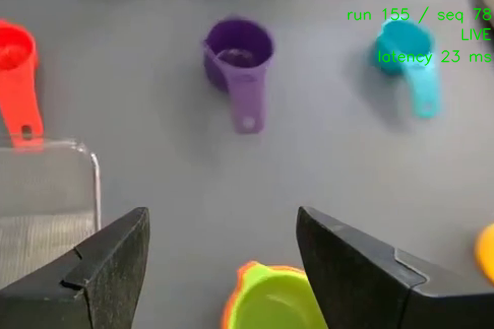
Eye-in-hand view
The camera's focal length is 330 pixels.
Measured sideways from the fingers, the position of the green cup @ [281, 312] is 0.05 meters right.
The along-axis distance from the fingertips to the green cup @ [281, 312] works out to 0.11 meters.
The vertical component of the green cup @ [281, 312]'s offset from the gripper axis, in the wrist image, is 0.14 meters down.
